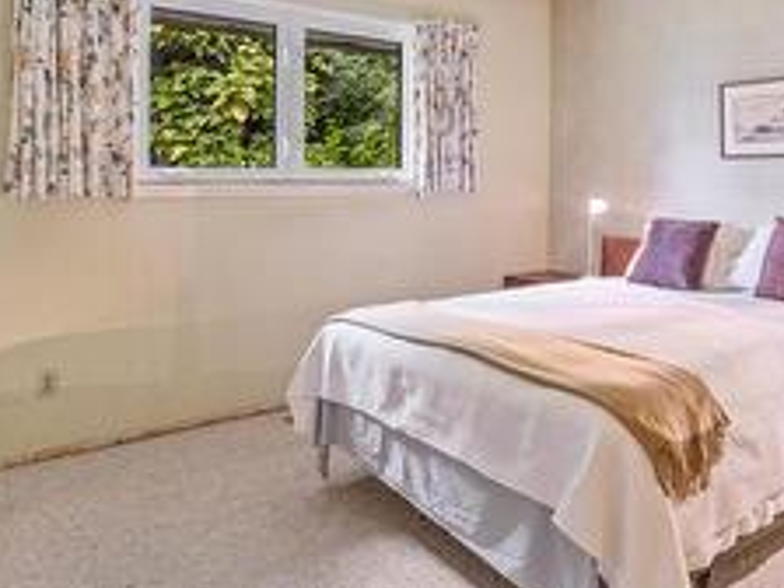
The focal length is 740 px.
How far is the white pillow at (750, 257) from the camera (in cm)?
354.9
